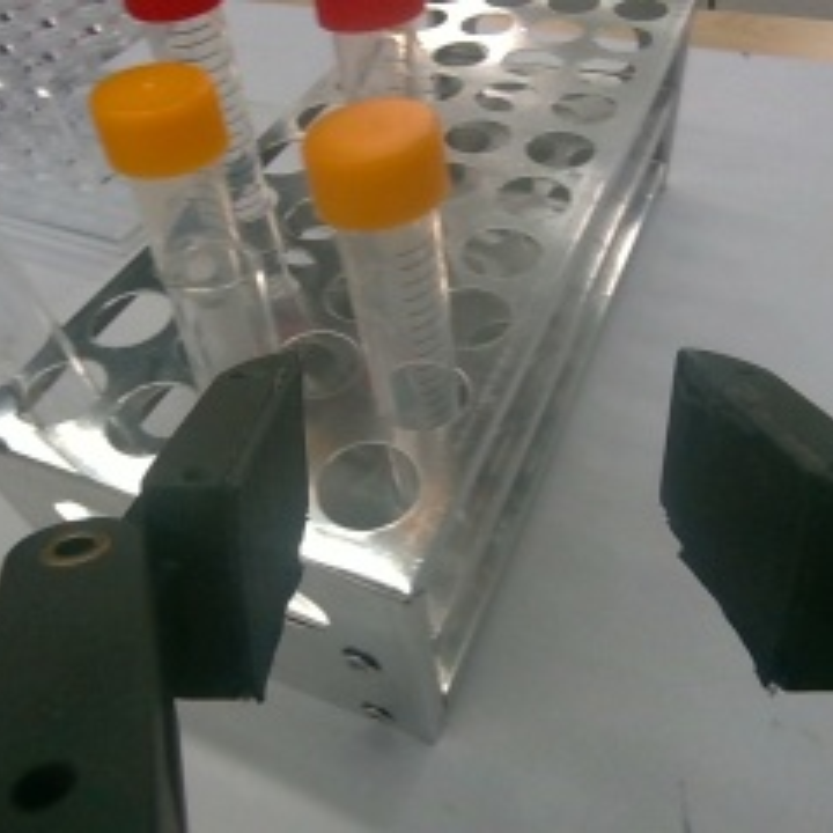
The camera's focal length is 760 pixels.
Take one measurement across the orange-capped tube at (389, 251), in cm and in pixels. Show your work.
Physical size ≈ 5.9 cm
Opposite edges: (366, 103), (417, 433)
Size in pixels = √((417 − 366)² + (433 − 103)²) = 334 px
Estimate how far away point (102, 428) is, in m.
0.149
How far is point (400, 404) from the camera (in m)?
0.143
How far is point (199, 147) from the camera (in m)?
0.124
